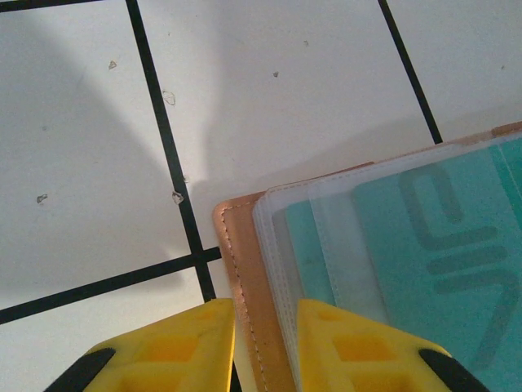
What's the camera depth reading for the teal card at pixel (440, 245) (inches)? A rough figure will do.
5in
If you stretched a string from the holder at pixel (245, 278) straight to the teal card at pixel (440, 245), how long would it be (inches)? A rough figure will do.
3in
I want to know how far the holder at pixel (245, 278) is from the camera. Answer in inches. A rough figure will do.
4in
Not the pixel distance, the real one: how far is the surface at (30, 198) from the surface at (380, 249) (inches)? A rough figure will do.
5in
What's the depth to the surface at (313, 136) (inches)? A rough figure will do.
5in
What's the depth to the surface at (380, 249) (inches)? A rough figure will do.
5in
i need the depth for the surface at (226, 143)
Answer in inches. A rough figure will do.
4in
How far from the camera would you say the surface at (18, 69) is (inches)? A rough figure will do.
4in
